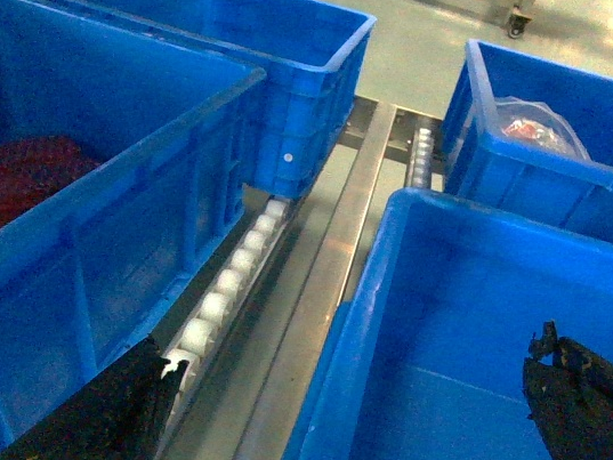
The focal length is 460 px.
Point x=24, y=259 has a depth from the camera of 9 inches.
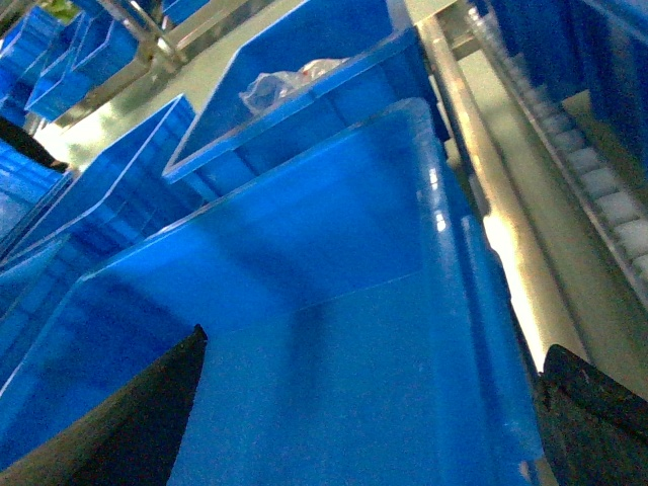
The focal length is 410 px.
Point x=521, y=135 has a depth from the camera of 22 inches.
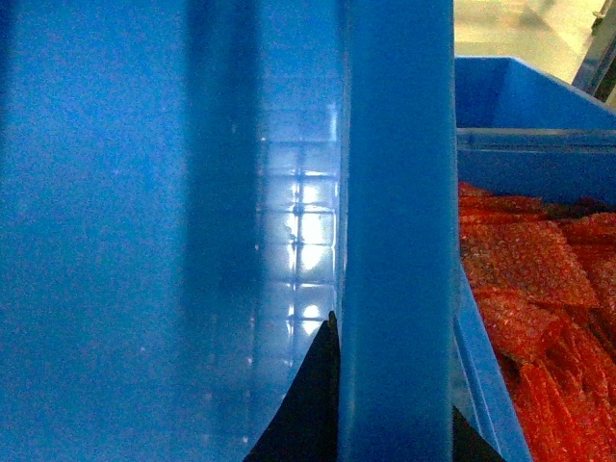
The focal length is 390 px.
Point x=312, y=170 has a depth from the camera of 9 inches.
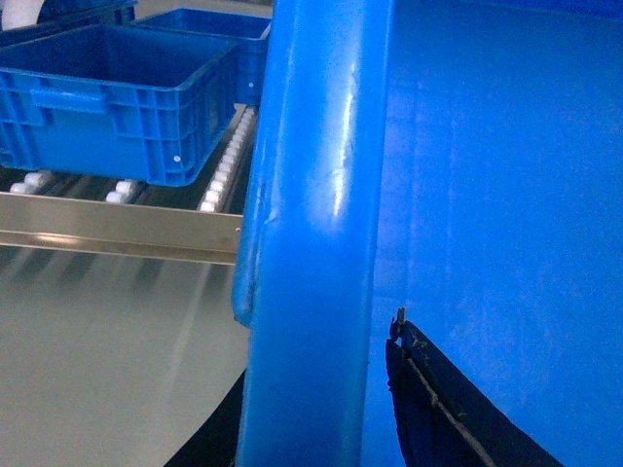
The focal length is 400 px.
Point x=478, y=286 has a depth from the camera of 8 inches.
